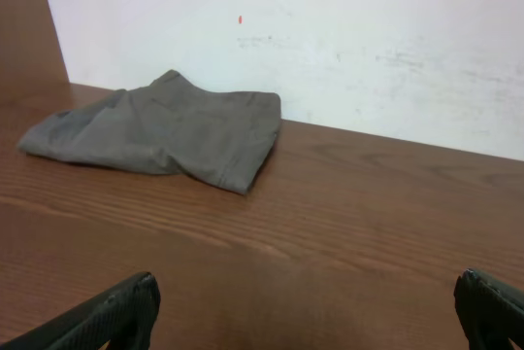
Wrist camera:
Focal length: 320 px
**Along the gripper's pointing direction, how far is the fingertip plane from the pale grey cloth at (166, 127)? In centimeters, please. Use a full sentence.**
Measured along the approach axis, the fingertips are short of the pale grey cloth at (166, 127) by 37.7 centimeters.

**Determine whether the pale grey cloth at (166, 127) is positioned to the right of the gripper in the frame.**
Nope.

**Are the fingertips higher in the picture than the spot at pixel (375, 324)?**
Yep.

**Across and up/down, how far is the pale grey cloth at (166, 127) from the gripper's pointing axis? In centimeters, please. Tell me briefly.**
The gripper should go 20.9 centimeters left and 6.8 centimeters down.

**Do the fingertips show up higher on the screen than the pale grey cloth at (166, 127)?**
Nope.

